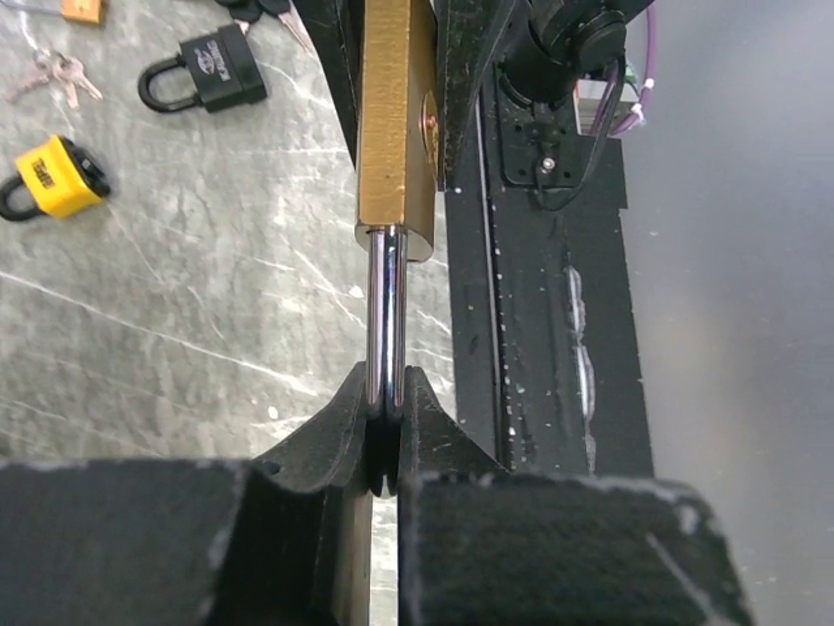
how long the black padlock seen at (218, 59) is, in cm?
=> 9 cm.
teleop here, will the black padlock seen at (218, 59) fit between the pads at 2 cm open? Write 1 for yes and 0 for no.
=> 0
